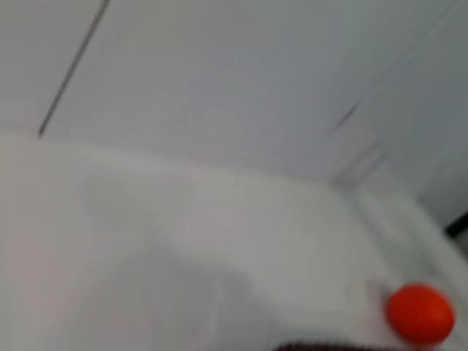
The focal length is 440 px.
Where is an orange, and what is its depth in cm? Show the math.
Pixel: (420, 315)
Edge pixels: (399, 336), (442, 293)
Size in the image = sqrt((442 - 399)**2 + (336 - 293)**2) = 61 px
Real size ~ 7.8 cm
Distance = focal length * real size / size in the image = 440 * 7.8 / 61 = 56.3 cm
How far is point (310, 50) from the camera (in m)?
0.522
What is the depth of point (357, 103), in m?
0.626
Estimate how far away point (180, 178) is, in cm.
56.1
